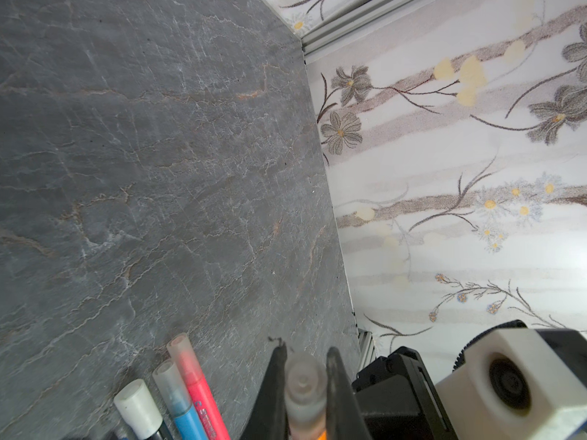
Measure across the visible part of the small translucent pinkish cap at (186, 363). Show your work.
True size ≈ 3.7 cm
Edges: (175, 337), (194, 382)
Size in pixels = √((194 − 175)² + (382 − 337)²) = 49 px
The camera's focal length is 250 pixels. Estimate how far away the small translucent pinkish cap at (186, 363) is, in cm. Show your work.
Distance from the camera = focal length × true size / size in pixels = 250 × 3.7 / 49 = 18.9 cm
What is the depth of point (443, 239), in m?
0.58
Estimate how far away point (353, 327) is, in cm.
58.0
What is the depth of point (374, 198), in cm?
62.1
